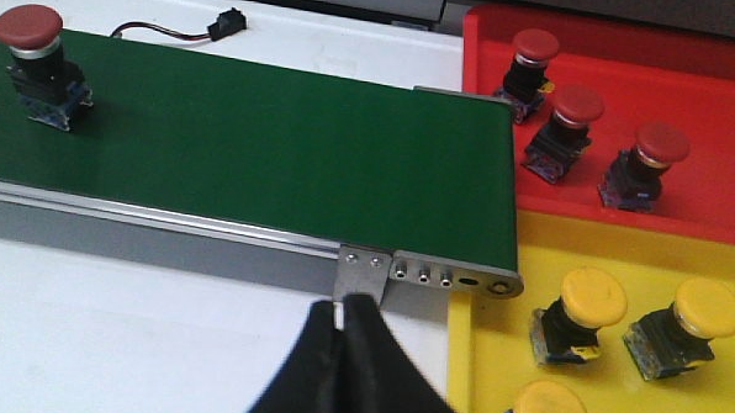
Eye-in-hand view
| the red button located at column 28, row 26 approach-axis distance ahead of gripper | 27.0 cm |
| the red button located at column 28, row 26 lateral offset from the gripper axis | left 18.6 cm |
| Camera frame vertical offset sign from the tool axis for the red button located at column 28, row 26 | up |
